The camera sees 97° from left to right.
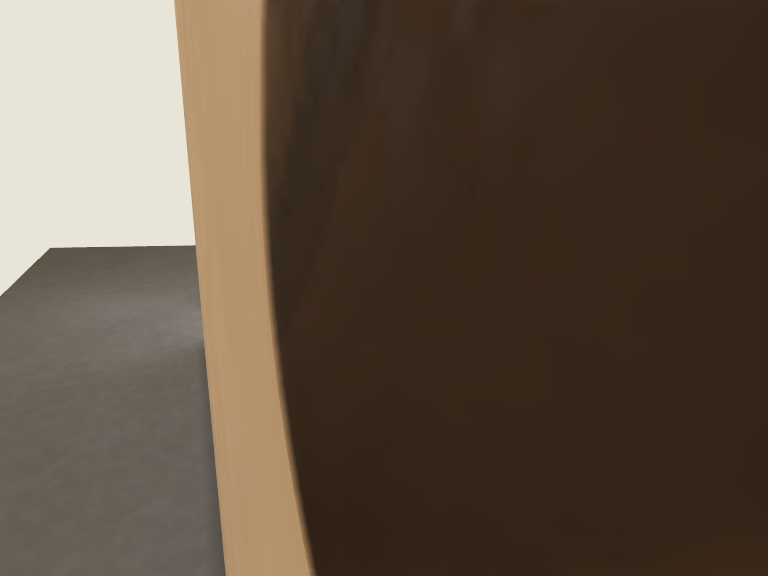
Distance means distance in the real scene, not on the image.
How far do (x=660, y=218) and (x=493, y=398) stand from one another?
0.10 metres

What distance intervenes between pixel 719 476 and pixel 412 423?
0.17 metres

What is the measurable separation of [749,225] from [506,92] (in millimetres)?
100

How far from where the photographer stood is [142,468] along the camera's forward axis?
1090mm

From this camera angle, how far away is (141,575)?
0.84m

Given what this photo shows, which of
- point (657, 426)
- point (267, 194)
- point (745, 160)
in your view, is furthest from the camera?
point (267, 194)

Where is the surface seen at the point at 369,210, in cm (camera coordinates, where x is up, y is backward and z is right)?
(6.1, -27.0, -1.1)

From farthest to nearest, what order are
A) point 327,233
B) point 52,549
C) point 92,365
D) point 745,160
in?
point 92,365
point 52,549
point 327,233
point 745,160

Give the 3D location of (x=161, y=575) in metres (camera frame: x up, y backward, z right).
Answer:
(-0.709, -0.842, -0.549)

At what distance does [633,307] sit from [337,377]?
0.989ft

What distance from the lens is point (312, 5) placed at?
346 millimetres

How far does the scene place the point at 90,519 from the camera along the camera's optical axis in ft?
3.07

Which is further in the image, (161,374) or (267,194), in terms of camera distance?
(161,374)

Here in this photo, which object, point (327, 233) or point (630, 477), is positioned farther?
point (327, 233)

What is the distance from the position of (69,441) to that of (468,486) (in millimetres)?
1512

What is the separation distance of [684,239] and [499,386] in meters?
0.10

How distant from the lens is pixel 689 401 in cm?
10.0

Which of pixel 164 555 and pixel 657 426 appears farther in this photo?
pixel 164 555

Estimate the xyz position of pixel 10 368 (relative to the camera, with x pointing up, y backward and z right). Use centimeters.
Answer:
(-33.4, -141.6, -154.9)

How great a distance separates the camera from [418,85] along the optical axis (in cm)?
20.2

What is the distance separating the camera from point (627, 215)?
110 millimetres

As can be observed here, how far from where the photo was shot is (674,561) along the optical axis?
10.6 centimetres

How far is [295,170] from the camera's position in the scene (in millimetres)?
448
